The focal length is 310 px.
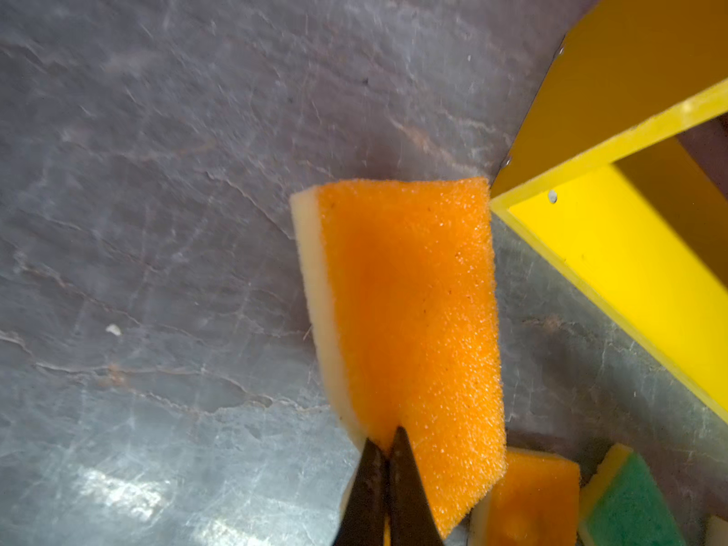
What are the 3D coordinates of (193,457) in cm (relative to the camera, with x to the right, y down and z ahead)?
(-8.1, 8.2, 15.4)

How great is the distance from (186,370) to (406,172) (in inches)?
6.51

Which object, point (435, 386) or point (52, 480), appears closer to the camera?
point (435, 386)

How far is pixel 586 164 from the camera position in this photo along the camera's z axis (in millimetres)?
156

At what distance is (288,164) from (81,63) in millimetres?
103

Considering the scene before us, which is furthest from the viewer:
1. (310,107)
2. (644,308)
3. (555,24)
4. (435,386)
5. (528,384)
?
(555,24)

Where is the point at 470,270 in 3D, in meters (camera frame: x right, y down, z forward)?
(0.038, -0.001, 0.106)

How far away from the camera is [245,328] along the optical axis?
6.58 inches

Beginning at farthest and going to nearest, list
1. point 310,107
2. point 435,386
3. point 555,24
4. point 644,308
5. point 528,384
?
point 555,24 > point 644,308 > point 528,384 > point 310,107 > point 435,386

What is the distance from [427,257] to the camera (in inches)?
3.74

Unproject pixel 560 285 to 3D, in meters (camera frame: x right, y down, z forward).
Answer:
(0.159, 0.010, 0.236)

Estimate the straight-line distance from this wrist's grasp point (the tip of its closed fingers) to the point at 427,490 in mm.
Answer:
21

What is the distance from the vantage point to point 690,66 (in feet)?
0.391

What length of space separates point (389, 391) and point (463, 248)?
0.050 meters

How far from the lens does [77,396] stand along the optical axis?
5.71 inches

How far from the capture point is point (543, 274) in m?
0.232

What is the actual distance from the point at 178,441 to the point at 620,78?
0.288 meters

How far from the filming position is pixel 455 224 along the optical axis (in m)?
0.101

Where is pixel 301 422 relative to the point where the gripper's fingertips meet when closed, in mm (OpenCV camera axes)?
(-39, 25, 76)

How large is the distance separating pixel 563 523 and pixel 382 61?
310 mm

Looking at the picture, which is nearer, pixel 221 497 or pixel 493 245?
pixel 221 497

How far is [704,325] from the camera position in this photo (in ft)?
0.876

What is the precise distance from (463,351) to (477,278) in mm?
25

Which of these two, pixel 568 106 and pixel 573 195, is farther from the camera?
pixel 573 195

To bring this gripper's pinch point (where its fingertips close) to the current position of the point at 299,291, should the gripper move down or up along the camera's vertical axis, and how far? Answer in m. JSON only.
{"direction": "up", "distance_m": 0.041}

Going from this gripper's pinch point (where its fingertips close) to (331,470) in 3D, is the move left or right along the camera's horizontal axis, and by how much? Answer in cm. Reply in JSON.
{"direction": "left", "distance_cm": 2.3}

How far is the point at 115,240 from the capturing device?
156mm
